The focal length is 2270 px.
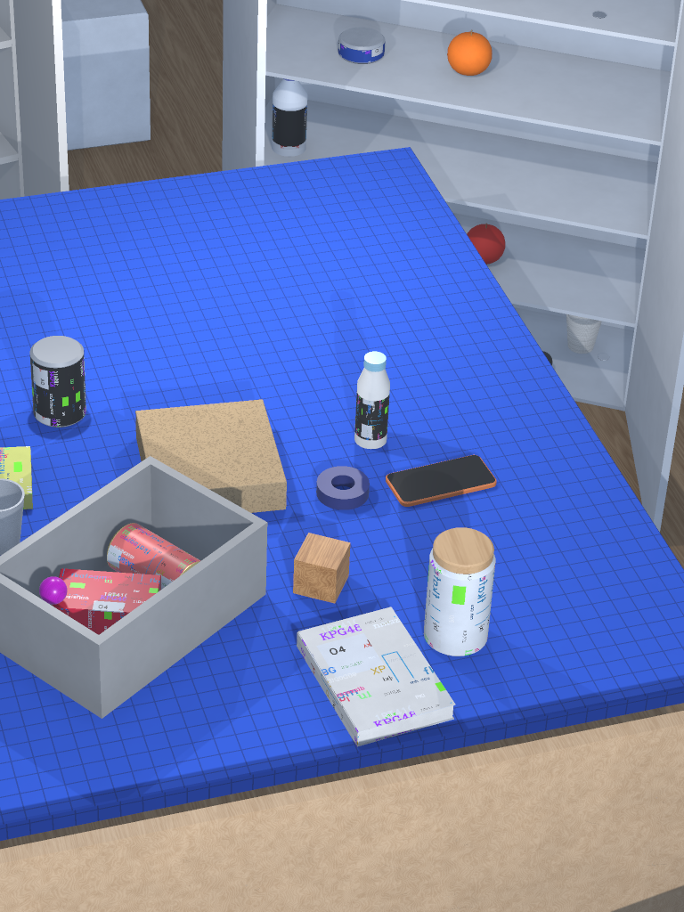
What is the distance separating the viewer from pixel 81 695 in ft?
8.915

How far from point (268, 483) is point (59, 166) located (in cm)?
97.3

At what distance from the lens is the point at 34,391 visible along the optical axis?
313.6cm

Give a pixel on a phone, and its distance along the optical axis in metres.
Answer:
(440, 480), 3.083 metres

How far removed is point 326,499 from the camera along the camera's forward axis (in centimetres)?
303.7

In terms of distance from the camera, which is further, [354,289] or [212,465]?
[354,289]

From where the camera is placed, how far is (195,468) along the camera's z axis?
3018 millimetres

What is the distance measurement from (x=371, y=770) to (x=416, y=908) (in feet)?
2.898

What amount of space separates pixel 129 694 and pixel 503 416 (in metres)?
0.764

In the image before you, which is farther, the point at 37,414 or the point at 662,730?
the point at 37,414

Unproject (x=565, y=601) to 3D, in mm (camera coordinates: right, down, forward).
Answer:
(287, 187, 2910)

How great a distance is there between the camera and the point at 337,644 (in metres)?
2.794

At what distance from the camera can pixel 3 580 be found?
2721mm

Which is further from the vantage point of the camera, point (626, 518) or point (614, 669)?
point (626, 518)

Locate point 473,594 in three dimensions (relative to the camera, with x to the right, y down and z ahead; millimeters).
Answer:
(160, 168, 2753)

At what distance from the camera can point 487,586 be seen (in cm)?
276.1

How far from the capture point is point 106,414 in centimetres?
318.5

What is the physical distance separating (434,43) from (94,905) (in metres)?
2.172

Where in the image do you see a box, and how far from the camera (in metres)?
(218, 450), 3.052 metres
